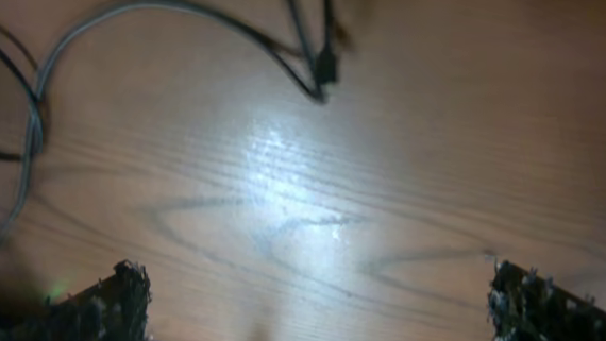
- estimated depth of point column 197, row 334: 350 millimetres
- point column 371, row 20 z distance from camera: 212 millimetres
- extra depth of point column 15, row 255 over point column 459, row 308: 52 millimetres
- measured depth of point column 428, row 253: 272 millimetres
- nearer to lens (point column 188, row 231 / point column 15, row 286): point column 188, row 231
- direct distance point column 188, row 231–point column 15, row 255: 191 millimetres
